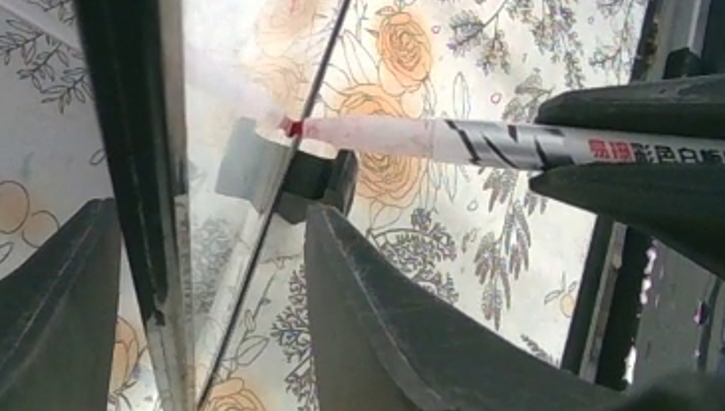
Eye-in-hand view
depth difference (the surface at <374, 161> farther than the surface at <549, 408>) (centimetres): 21.2
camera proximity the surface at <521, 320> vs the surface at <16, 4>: surface at <16, 4>
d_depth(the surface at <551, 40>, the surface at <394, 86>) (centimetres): 7.0
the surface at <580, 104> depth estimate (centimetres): 18.6
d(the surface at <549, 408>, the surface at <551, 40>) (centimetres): 31.3
